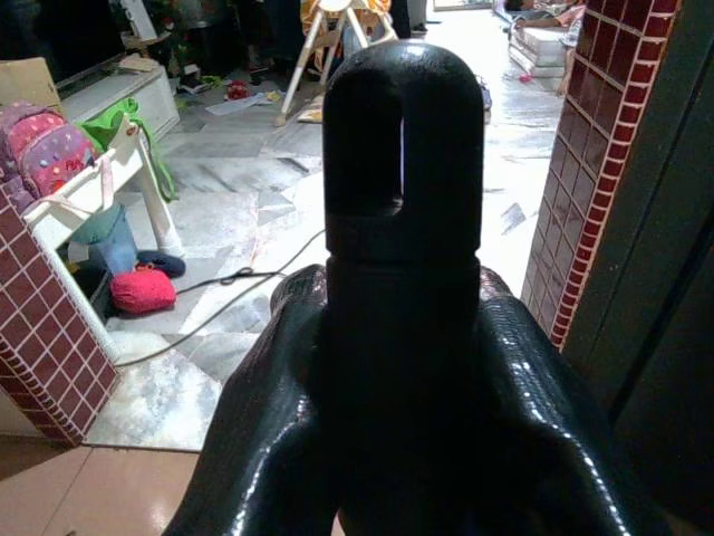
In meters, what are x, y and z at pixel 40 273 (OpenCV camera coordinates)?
(-0.593, 0.018, 0.846)

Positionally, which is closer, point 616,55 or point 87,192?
point 616,55

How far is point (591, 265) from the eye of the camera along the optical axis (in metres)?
0.58

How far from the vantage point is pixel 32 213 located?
0.89 metres

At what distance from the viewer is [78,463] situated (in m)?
0.92

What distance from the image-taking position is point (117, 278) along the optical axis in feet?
4.02

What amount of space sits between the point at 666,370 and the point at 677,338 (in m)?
0.06

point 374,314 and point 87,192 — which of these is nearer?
point 374,314

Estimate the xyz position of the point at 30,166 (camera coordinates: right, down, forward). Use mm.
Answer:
(-652, -191, 902)

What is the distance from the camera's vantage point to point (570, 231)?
1.973 ft

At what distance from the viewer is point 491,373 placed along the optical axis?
0.06m

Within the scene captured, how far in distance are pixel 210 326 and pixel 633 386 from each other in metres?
0.95

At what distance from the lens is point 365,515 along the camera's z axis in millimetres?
70

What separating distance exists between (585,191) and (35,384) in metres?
0.97

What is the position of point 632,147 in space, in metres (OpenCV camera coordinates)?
(0.291, -0.122, 0.480)

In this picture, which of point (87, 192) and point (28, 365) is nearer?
point (28, 365)

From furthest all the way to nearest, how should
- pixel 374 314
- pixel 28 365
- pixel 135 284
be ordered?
pixel 135 284 → pixel 28 365 → pixel 374 314

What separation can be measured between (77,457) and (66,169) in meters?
0.60

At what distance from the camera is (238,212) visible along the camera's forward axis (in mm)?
1625

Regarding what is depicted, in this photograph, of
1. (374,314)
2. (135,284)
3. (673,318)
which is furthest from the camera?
(135,284)

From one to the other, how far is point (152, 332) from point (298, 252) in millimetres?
469

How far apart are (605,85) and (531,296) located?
0.37 meters

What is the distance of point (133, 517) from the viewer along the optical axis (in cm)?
82.6
